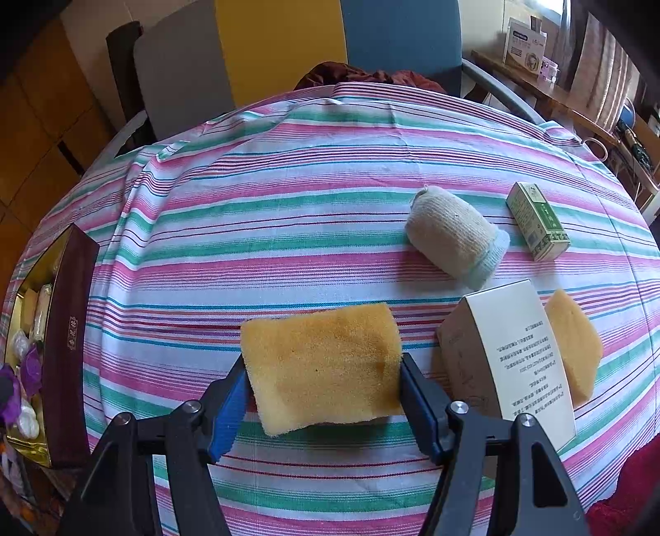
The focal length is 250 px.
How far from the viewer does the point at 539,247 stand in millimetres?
155

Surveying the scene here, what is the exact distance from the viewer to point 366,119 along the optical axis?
253 mm

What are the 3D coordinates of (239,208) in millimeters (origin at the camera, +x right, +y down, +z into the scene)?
(-77, -72, 214)

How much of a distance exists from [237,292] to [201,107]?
2.835 ft

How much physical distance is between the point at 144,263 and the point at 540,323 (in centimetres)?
31.0

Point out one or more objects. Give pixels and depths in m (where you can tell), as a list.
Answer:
- white carton [512, 355]: 0.091 m
- yellow sponge [322, 355]: 0.109 m
- rolled knit sock [454, 239]: 0.140 m
- striped tablecloth [289, 206]: 0.210 m
- small green box [536, 223]: 0.154 m
- chair [289, 50]

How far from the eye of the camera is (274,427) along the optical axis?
100 millimetres

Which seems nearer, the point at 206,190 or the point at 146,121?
the point at 206,190

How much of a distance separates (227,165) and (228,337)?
0.635 ft

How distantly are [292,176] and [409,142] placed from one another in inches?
5.49

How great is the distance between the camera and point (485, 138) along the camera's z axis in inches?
9.50

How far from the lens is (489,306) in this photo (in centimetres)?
10.4

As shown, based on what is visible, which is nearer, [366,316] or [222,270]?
[366,316]

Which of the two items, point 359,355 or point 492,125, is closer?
point 359,355

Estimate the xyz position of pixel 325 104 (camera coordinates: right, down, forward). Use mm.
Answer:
(1, -221, 248)

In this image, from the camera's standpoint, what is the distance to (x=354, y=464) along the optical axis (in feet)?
0.39

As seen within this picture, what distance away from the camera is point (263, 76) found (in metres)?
0.57

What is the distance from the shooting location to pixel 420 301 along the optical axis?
0.533 ft
